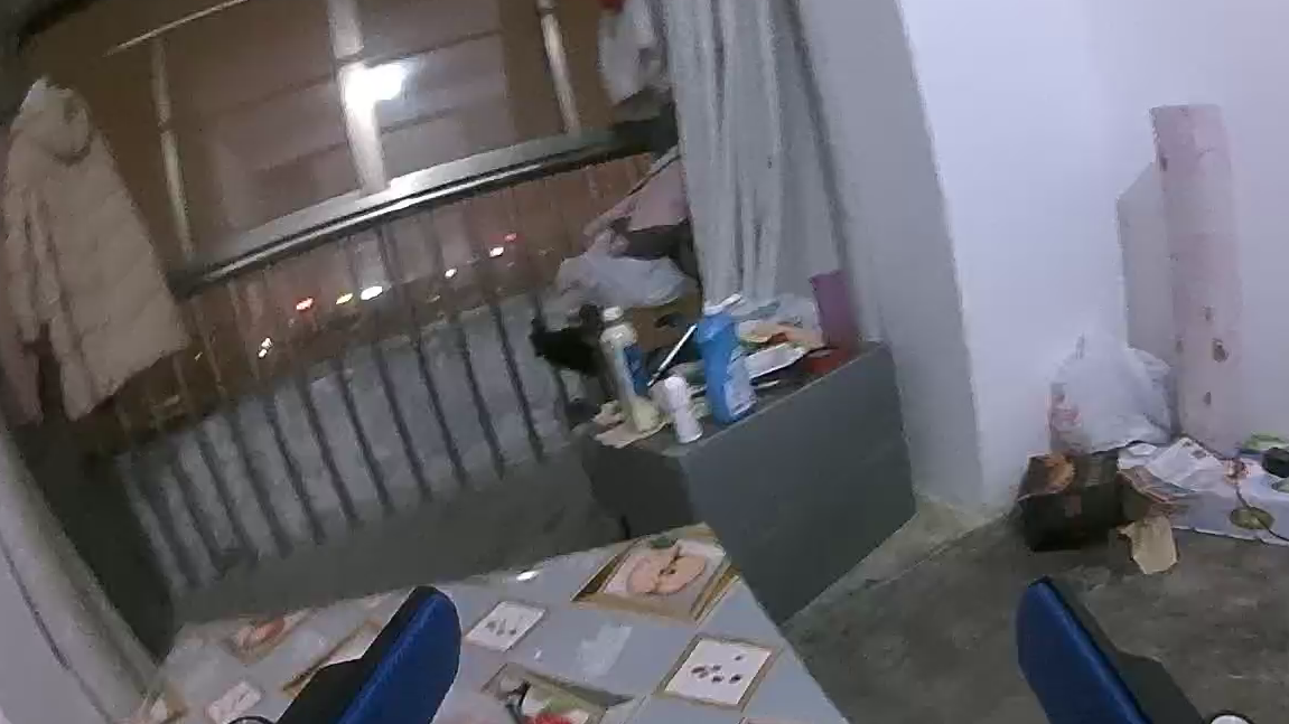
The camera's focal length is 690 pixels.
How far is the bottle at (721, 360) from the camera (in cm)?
114.4
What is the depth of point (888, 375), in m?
1.391
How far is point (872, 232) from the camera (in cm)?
145.1
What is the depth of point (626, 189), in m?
2.493
